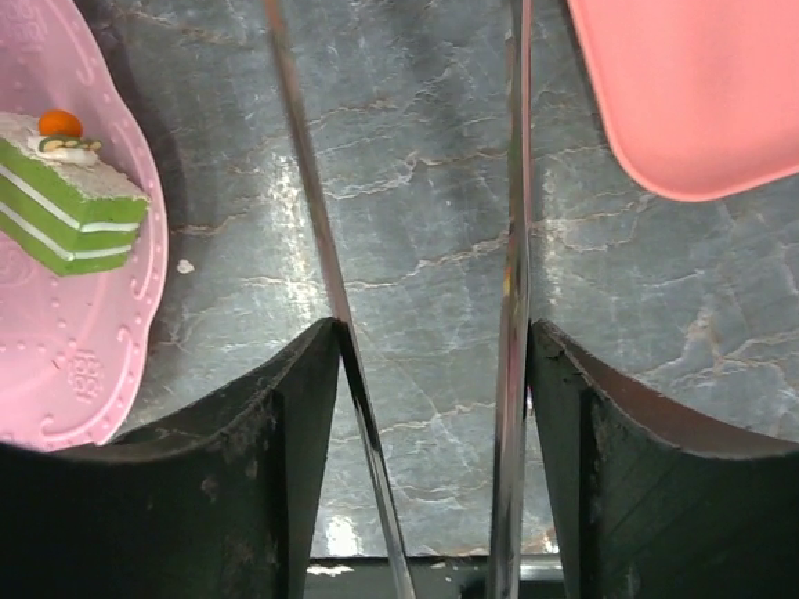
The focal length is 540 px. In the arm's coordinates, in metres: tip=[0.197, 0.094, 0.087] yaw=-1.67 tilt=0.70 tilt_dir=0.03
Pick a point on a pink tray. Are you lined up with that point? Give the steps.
Pink tray: at (733, 46)
Going straight down, the gripper lands at: (453, 273)
Gap right in the image ≈ 0.105 m
Gap up in the image ≈ 0.089 m
Image right, in the arm's axes = (cos(yaw), sin(yaw)) = (cos(-1.67), sin(-1.67)) = (-0.099, -0.995)
Image up, in the arm's axes = (-sin(yaw), cos(yaw)) = (0.995, -0.099)
Move = gap right * image right + gap up * image up = 0.105 * (-0.099, -0.995) + 0.089 * (0.995, -0.099) = (0.078, -0.113) m
Goal = tip + move = (0.197, 0.094) + (0.078, -0.113) = (0.275, -0.019) m
Distance to move = sqrt(0.078^2 + (-0.113)^2) = 0.137 m
Lined up (within 0.02 m)? 0.137 >= 0.02, so no
